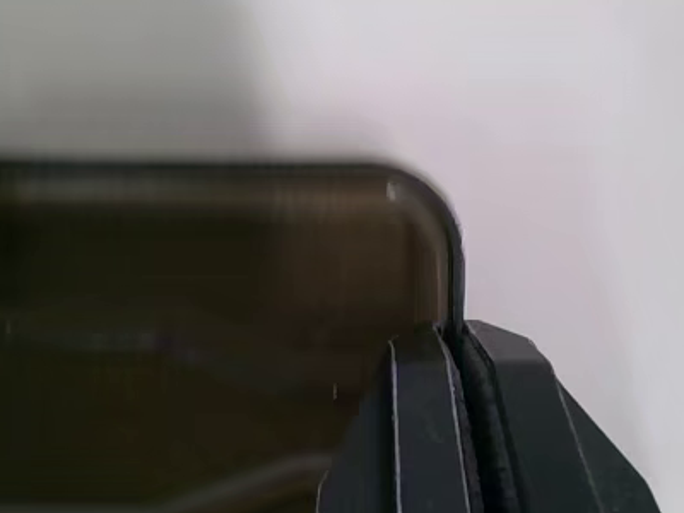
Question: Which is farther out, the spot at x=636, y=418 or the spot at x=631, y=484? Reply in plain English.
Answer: Comparing the spot at x=636, y=418 with the spot at x=631, y=484, the object at greater depth is the spot at x=636, y=418.

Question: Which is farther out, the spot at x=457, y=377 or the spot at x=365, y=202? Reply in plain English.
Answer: Comparing the spot at x=457, y=377 with the spot at x=365, y=202, the object at greater depth is the spot at x=365, y=202.

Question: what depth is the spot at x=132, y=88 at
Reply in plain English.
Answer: Relative to the camera, the spot at x=132, y=88 sits at a depth of 12.0cm.

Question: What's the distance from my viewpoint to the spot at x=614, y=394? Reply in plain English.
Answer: From the look of it, the spot at x=614, y=394 is 11.3cm from the camera.

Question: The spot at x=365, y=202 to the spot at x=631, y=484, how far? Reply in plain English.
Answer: The estimated distance from the spot at x=631, y=484 to the spot at x=365, y=202 is 6.1cm.

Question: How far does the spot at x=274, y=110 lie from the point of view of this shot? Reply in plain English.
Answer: In camera coordinates, the spot at x=274, y=110 has a depth of 11.9cm.

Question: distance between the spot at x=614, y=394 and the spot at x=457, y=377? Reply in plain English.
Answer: The distance separating the spot at x=614, y=394 and the spot at x=457, y=377 is roughly 5.1cm.

